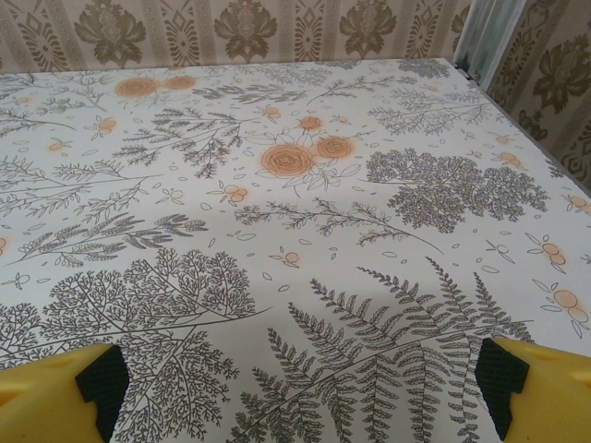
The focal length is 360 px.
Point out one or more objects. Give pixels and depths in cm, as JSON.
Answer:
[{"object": "floral tablecloth", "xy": [295, 157], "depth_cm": 28.1}]

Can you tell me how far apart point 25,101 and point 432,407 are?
15.47 inches

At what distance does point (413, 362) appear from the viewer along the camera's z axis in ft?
0.571

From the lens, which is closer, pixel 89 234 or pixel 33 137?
pixel 89 234

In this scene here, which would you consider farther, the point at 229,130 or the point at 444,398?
the point at 229,130

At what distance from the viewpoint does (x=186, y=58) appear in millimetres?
406

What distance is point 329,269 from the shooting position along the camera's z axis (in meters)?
0.209

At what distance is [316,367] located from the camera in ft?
0.559

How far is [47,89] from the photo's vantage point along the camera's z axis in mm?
336

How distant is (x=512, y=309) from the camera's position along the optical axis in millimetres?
196

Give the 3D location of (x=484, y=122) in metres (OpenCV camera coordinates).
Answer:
(0.171, -0.091, 0.328)

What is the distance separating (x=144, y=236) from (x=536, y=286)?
0.235 m

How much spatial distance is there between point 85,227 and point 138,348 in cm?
9.5

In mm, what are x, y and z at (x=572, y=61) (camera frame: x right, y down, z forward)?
(264, -154, 344)

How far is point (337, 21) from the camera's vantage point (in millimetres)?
410

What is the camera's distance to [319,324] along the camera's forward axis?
186mm

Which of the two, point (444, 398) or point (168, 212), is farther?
point (168, 212)

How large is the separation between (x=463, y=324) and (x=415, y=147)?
0.518 ft
